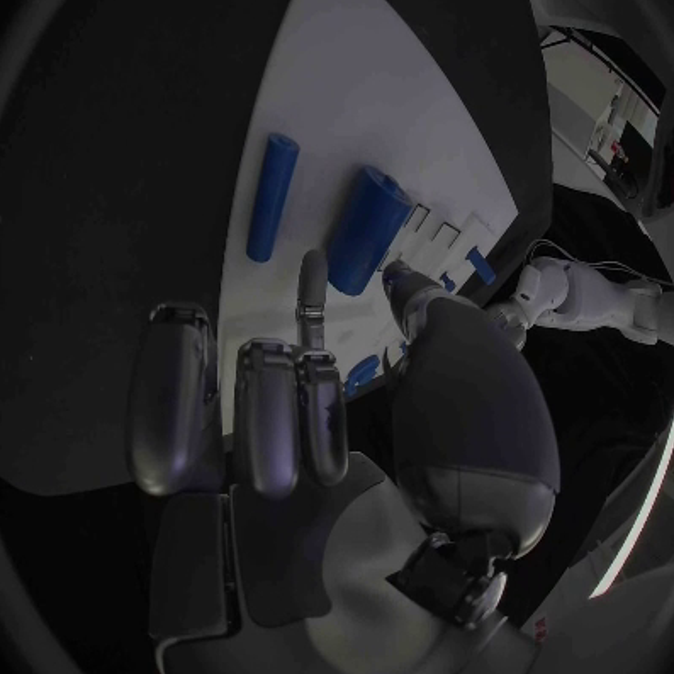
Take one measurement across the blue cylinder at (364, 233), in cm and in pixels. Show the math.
Physical size ≈ 3.1 cm
Opposite edges: (340, 221), (390, 246)
Size in pixels = √((390 - 340)² + (246 - 221)²) = 56 px
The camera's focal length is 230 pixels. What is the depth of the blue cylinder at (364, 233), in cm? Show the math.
Distance = focal length · physical size / size in pixels = 230 · 3.1 / 56 = 12.7 cm
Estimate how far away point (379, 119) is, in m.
0.107
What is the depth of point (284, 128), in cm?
8.9
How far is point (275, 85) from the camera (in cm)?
7.5
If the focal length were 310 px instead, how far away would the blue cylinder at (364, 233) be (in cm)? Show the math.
Distance = focal length · physical size / size in pixels = 310 · 3.1 / 56 = 17.2 cm
